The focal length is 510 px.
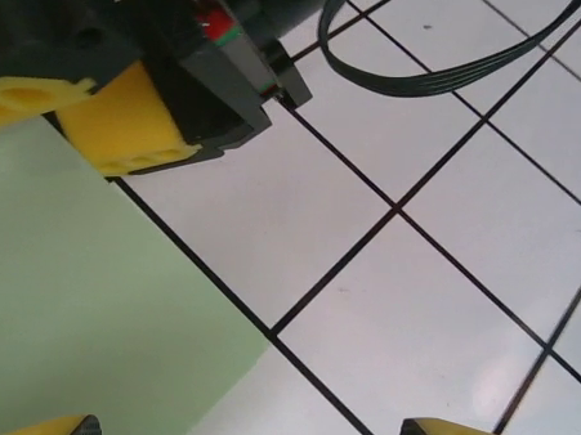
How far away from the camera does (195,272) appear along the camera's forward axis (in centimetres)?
21.7

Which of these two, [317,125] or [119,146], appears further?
[317,125]

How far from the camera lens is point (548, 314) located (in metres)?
0.267

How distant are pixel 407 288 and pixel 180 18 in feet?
0.568

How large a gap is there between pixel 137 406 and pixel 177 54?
0.130 meters

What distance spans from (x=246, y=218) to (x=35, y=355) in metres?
0.108

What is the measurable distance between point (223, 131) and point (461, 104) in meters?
0.205

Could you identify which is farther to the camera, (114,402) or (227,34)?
(114,402)

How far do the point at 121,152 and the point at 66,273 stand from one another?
61 mm

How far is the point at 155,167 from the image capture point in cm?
19.4

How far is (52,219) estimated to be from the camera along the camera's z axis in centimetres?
20.7

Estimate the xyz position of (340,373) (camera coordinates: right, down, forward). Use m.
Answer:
(0.021, 0.067, 0.216)

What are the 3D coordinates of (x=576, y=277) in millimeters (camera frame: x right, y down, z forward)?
(154, 33, 286)

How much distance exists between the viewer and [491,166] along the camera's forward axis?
30.7 cm

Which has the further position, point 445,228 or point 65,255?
point 445,228

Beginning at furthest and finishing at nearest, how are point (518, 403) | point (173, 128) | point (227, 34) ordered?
1. point (518, 403)
2. point (173, 128)
3. point (227, 34)

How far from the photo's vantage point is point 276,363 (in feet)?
0.684

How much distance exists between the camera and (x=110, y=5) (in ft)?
0.351

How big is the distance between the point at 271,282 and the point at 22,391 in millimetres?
109

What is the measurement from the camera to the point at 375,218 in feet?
0.860

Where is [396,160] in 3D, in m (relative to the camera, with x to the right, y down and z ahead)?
(0.057, -0.031, 0.286)

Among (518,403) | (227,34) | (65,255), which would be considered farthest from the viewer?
(518,403)

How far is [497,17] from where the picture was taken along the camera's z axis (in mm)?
383
